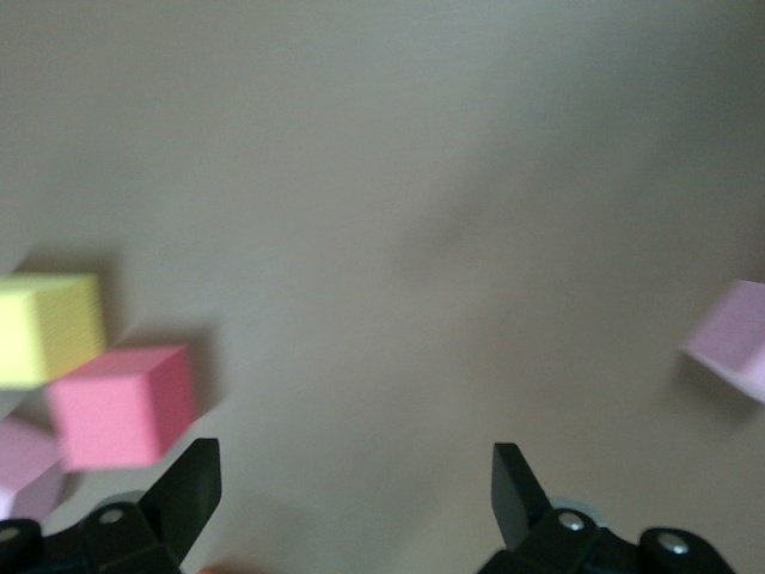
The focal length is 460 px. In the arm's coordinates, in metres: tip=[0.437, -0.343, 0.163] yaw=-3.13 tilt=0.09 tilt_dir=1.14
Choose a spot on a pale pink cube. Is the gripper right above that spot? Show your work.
Pale pink cube: pixel (732, 339)
Spot straight below the gripper: (381, 337)
Error right in the image ≈ 0.234 m
Error up in the image ≈ 0.002 m
Image right, in the arm's axes = (cos(yaw), sin(yaw)) = (cos(-3.13), sin(-3.13)) = (-1.000, -0.012)
Image up, in the arm's axes = (-sin(yaw), cos(yaw)) = (0.012, -1.000)
Move = error right * image right + error up * image up = 0.234 * (-1.000, -0.012) + 0.002 * (0.012, -1.000) = (-0.234, -0.005) m
Goal = tip + move = (0.437, -0.343) + (-0.234, -0.005) = (0.203, -0.348) m
Distance to move = sqrt((-0.234)^2 + (-0.005)^2) = 0.234 m
Lined up (within 0.02 m)? 0.234 >= 0.02, so no
